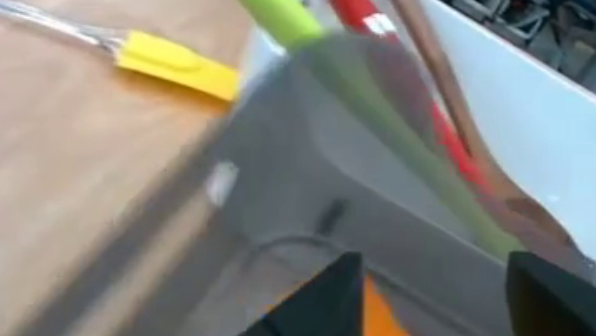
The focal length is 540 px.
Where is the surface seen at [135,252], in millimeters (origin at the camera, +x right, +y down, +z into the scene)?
(-55, 29, 196)

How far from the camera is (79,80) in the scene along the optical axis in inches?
9.84

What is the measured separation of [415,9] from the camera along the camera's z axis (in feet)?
0.806

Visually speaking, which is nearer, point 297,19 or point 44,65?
point 297,19

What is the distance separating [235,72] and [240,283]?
0.417ft

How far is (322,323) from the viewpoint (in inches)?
2.89

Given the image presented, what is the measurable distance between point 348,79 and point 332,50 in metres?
0.010

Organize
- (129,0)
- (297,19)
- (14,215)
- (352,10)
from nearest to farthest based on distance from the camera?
(297,19)
(14,215)
(352,10)
(129,0)

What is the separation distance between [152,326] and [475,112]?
175 mm

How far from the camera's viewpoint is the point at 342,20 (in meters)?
0.227

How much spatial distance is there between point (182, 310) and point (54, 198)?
0.060 m

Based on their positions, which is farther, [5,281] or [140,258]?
[140,258]

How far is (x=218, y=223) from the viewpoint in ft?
0.720

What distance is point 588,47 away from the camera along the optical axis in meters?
2.492

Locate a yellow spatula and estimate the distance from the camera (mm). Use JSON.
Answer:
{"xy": [182, 65], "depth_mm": 274}

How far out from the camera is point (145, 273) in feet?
0.628

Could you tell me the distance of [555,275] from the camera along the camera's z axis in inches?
3.39

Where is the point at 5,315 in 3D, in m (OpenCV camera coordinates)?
(-0.081, 0.042, 0.165)
